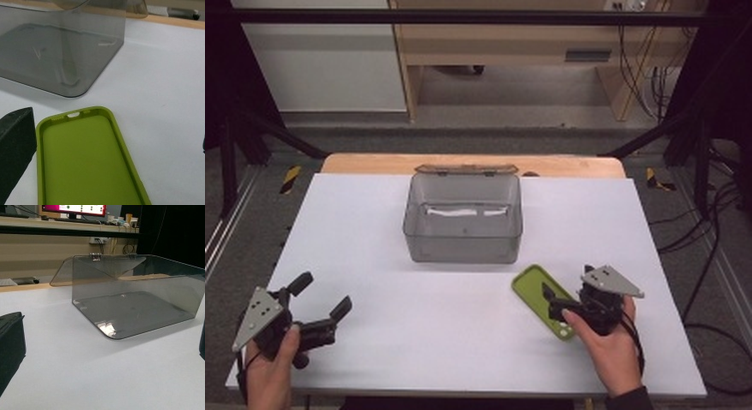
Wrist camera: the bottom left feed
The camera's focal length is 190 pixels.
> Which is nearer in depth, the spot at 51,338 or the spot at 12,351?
the spot at 12,351
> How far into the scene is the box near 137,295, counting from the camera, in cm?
27.1 cm
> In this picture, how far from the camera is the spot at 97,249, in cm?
164.9 cm
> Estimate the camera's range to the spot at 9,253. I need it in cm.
129.4 cm
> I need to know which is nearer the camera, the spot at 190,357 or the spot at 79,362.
the spot at 79,362
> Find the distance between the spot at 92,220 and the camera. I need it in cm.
176.4 cm
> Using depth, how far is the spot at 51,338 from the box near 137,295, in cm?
14.4 cm
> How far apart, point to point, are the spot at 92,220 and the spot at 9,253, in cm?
86.6 cm
